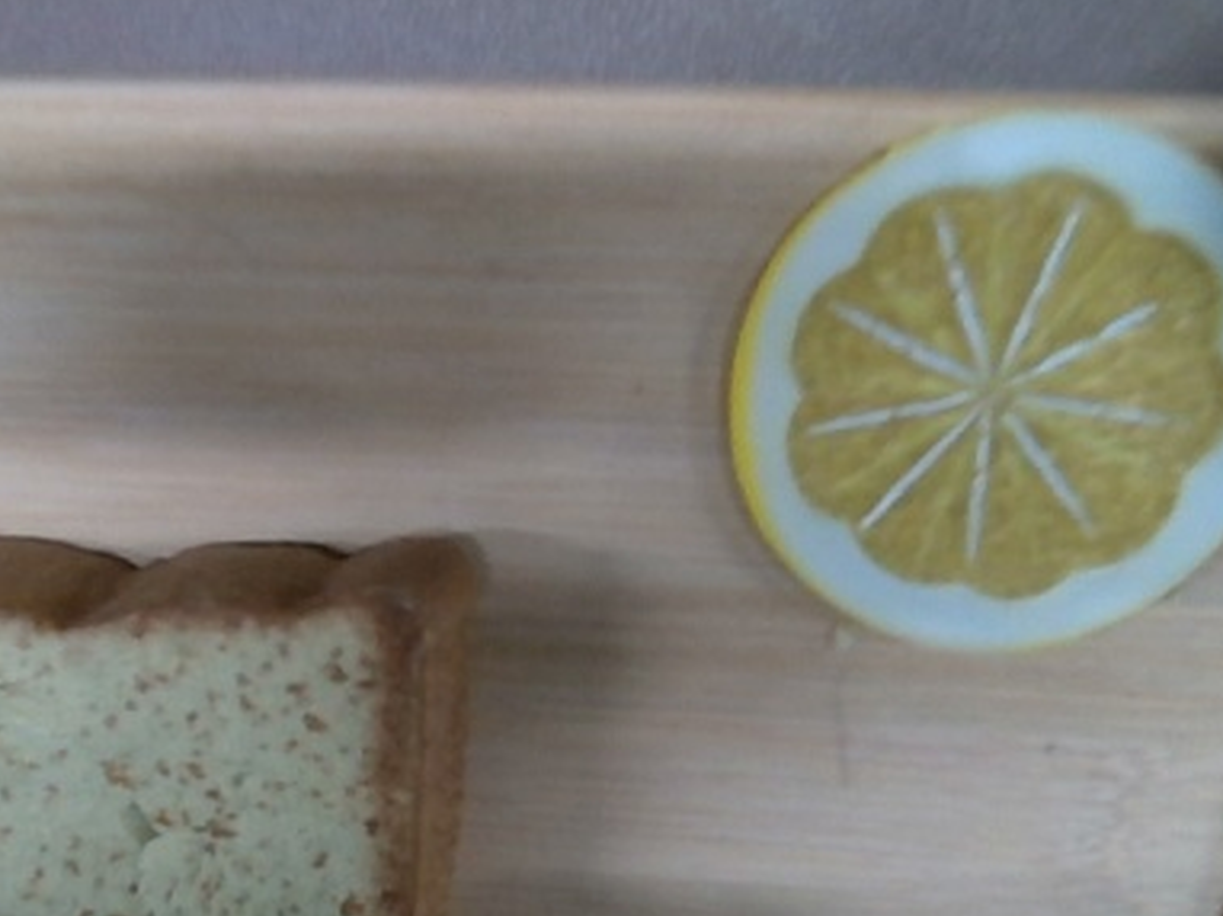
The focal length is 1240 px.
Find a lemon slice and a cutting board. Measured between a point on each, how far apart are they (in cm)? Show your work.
Lemon slice: at (1019, 363), depth ≈ 13.2 cm
Cutting board: at (145, 321), depth ≈ 14.4 cm
Gap in the image plane ≈ 9.6 cm
Depth gap = 14.4 − 13.2 = 1.2 cm
Distance = √(gap in the image plane² + depth gap²) = √(9.6² + 1.2²) = 9.7 cm
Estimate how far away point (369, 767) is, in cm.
13.6
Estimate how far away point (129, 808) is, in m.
0.141
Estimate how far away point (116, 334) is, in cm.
14.5
